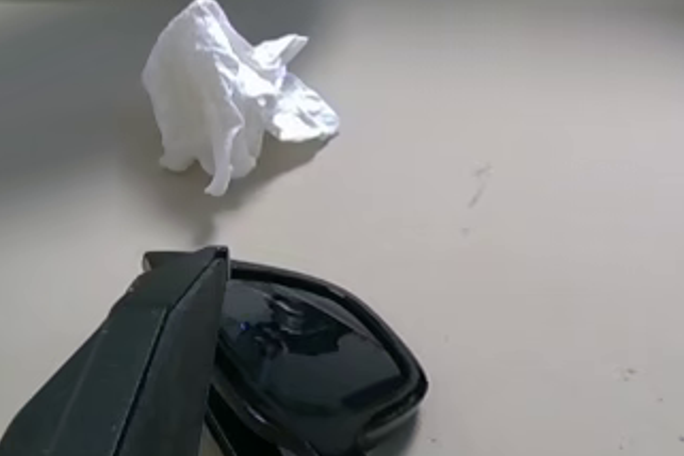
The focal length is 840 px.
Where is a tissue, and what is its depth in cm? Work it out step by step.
Position in the image: (222, 90)
Edge pixels: (185, 11), (259, 152)
Span in the image = sqrt((259 - 185)**2 + (152 - 11)**2) = 159 px
Real span ~ 4.6 cm
Distance from the camera = focal length * real span / span in the image = 840 * 4.6 / 159 = 24.3 cm
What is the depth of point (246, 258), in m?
0.235
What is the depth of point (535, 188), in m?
0.265
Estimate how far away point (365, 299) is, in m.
0.224
